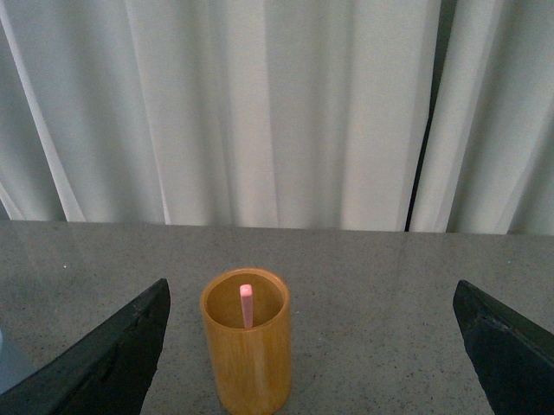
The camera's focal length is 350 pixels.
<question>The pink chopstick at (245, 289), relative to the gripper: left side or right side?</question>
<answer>left</answer>
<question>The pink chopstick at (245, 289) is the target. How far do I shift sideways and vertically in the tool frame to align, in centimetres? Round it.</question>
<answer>left by 3cm, down by 7cm</answer>
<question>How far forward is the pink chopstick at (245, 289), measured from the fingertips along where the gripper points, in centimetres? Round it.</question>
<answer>8cm</answer>
